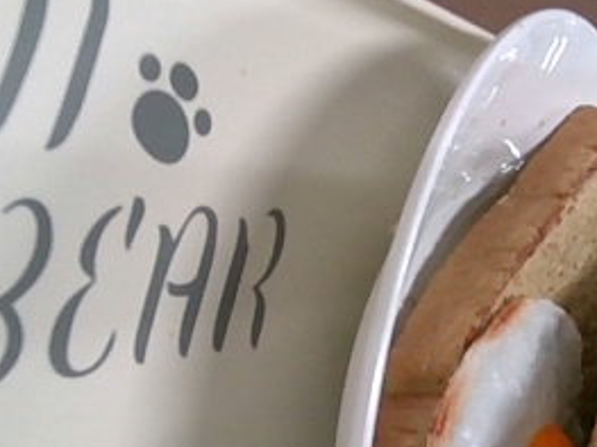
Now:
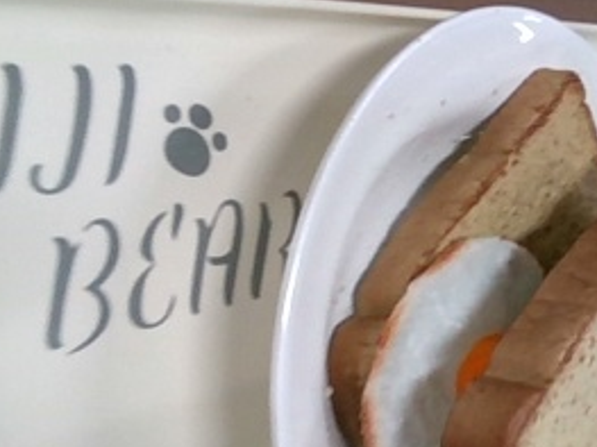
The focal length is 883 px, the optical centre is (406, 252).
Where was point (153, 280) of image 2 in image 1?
[90, 304]
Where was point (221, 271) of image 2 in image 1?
[180, 305]
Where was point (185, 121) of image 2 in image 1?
[163, 82]
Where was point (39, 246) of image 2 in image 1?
out of view
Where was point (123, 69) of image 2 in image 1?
out of view
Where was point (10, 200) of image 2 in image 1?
out of view
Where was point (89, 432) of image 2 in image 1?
out of view
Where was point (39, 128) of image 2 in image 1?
out of view
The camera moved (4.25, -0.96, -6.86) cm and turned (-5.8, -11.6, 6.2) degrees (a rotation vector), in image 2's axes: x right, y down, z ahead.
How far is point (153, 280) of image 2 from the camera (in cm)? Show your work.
Match in image 1: (90, 304)
Lens distortion: small
With the camera's turn undone = (90, 304) rotated by (5.8, 11.6, -6.2) degrees = (283, 237)
Parallax in x = 283 − 153 = 130 px
Pixels from centre = 283 − 406 = -123 px
Depth = (focal length × move right − pixels from centre × move ahead) ÷ parallax = (883 × 4.25 − (-123) × (-6.86)) ÷ 130 = (3752.75 − 843.78) ÷ 130 = 2908.97 ÷ 130 = 22.4 cm
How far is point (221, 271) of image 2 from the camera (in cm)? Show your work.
Match in image 1: (180, 305)
Lens distortion: small
With the camera's turn undone = (180, 305) rotated by (5.8, 11.6, -6.2) degrees = (366, 229)
Parallax in x = 366 − 221 = 145 px
Pixels from centre = 366 − 406 = -40 px
Depth = (focal length × move right − pixels from centre × move ahead) ÷ parallax = (883 × 4.25 − (-40) × (-6.86)) ÷ 145 = (3752.75 − 274.4) ÷ 145 = 3478.35 ÷ 145 = 24.0 cm
